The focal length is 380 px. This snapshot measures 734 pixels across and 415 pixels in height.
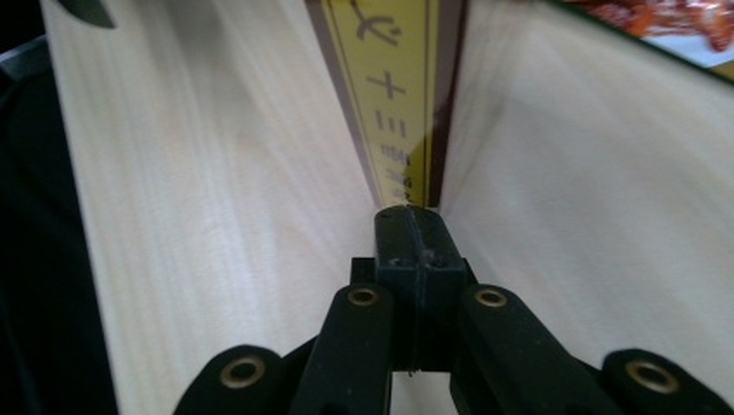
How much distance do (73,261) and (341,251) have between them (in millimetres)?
189

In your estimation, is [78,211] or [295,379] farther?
[78,211]

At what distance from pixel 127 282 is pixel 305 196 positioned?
71mm

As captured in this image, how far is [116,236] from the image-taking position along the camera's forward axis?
5.53 inches

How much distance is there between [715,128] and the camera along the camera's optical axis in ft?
0.393

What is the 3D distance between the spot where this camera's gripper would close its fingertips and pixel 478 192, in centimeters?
3.3

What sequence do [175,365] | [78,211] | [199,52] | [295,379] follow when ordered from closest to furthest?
[295,379], [175,365], [199,52], [78,211]

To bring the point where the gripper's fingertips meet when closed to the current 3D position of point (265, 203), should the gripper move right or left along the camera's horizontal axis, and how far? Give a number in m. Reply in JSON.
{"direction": "left", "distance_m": 0.045}

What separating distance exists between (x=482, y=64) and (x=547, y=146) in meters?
0.040

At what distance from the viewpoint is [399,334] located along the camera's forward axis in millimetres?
73

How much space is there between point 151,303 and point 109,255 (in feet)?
0.090

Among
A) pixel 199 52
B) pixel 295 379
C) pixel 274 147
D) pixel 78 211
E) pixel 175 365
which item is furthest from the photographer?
pixel 78 211

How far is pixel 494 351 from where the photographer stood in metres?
0.054

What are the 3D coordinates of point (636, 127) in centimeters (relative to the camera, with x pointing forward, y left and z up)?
(12.4, -9.0, 2.7)

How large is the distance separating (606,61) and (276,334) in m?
0.148

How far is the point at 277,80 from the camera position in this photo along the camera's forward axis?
154 millimetres

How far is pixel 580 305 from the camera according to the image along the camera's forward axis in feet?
0.355

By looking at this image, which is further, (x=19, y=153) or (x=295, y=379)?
(x=19, y=153)

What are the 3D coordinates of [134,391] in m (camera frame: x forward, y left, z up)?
(0.119, 0.074, -0.059)

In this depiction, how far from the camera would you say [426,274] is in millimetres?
69

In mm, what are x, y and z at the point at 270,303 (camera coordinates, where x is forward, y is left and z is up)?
(122, 31, -31)

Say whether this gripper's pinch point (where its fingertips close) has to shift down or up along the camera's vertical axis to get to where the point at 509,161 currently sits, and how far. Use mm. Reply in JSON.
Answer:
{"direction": "up", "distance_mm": 22}

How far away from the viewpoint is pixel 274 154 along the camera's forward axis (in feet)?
0.466

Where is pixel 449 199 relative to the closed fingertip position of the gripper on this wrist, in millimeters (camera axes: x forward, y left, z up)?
(13, -19, 9)

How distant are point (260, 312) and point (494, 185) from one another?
0.286 feet

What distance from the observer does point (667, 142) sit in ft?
0.396

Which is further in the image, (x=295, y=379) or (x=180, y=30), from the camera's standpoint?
(x=180, y=30)
